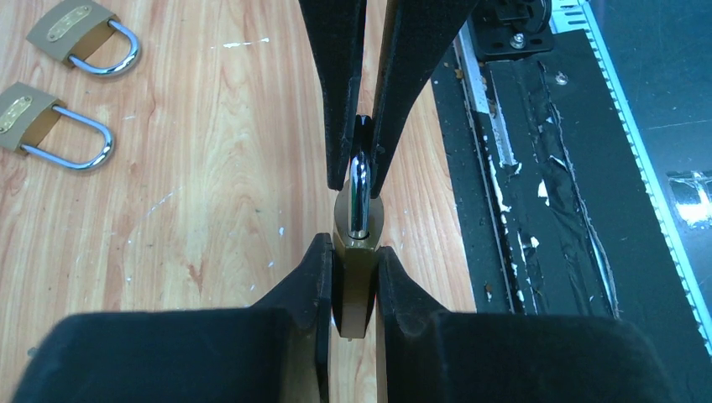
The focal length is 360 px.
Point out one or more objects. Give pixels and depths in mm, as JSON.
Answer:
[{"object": "brass padlock", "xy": [353, 290], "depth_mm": 117}]

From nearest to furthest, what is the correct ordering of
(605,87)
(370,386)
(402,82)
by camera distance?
1. (402,82)
2. (370,386)
3. (605,87)

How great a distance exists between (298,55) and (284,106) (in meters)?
0.055

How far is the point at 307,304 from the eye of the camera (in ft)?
0.258

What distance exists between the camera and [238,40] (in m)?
0.341

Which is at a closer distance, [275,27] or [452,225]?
[452,225]

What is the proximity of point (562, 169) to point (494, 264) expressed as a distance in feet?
0.309

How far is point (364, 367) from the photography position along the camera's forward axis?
24.8 centimetres

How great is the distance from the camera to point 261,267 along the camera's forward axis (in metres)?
0.272

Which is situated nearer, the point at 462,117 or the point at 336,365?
the point at 336,365

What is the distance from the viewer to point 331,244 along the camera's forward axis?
0.124 m

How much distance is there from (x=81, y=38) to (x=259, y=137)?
19.4cm

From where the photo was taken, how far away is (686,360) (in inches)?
9.50

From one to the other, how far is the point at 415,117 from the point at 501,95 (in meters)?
0.079

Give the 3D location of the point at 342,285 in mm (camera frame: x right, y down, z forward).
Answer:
(-6, 26, 116)

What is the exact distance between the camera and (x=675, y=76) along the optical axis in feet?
1.028

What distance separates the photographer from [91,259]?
27.7cm

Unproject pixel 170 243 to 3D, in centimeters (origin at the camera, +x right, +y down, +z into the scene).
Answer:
(-14.8, 2.9, 27.9)
